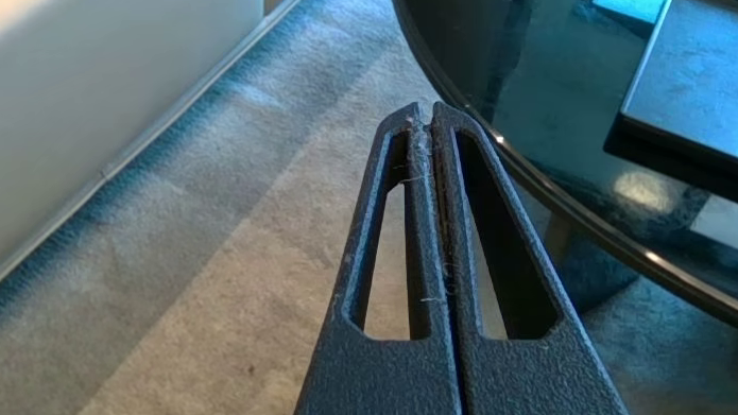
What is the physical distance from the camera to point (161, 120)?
3.176ft

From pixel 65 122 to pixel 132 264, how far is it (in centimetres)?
26.5

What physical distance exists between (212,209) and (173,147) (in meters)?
0.151

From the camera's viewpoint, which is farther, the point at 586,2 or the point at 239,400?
the point at 239,400

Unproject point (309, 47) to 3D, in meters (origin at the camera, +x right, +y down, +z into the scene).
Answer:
(-0.110, -0.295, 1.275)

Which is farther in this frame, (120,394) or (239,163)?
(239,163)

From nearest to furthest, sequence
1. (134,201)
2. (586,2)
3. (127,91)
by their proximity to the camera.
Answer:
(586,2)
(127,91)
(134,201)

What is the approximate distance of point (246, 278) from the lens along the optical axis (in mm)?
961

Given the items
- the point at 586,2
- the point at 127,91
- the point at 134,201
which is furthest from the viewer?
the point at 134,201

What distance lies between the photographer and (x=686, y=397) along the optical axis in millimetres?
878

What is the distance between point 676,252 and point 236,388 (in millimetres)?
567

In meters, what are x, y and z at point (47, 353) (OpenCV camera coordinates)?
(-0.402, 0.183, 0.879)

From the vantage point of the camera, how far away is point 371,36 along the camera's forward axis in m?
1.299

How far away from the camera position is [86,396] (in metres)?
0.848

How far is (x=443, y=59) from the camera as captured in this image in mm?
598

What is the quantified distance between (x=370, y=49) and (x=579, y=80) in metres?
0.733

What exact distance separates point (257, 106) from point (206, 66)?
167 millimetres

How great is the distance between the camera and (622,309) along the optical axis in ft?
3.128

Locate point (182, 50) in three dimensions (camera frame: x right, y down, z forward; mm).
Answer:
(-251, -211, 927)

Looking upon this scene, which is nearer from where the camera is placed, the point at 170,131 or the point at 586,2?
the point at 586,2

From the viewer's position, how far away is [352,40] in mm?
1287

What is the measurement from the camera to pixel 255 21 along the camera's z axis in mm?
1106

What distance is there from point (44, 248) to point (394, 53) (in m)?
0.671
